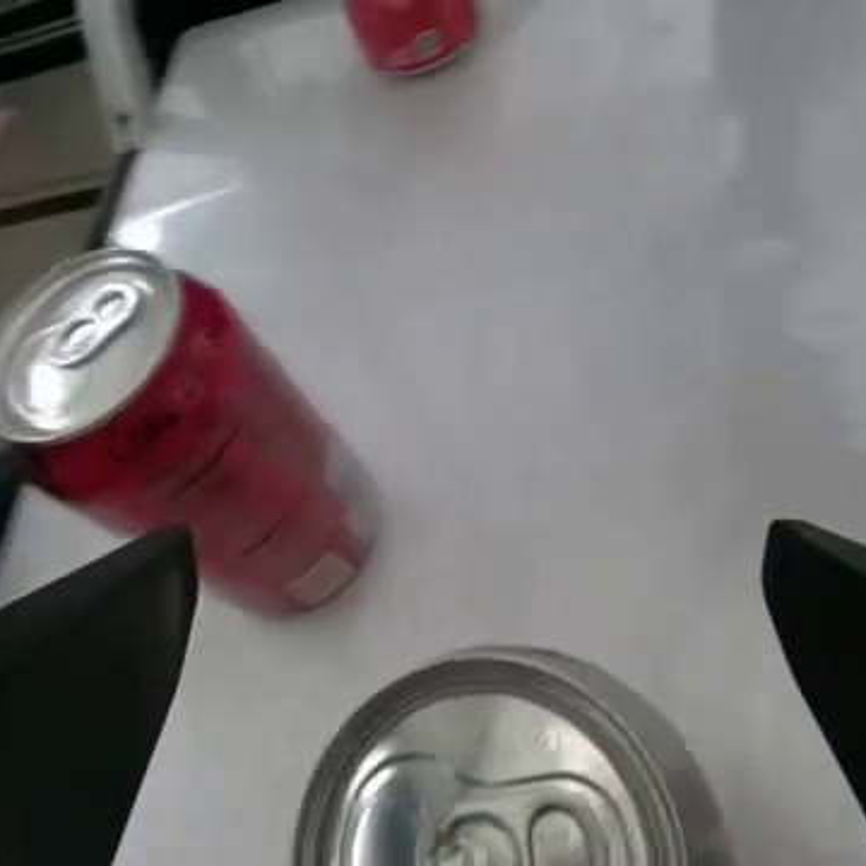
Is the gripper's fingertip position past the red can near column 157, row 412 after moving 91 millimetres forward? yes
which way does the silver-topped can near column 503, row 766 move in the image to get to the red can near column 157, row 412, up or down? up
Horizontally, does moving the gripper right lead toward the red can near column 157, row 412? no
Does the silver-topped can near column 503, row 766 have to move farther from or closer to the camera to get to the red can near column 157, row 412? farther
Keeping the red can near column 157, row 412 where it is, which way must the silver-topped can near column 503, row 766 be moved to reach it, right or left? left
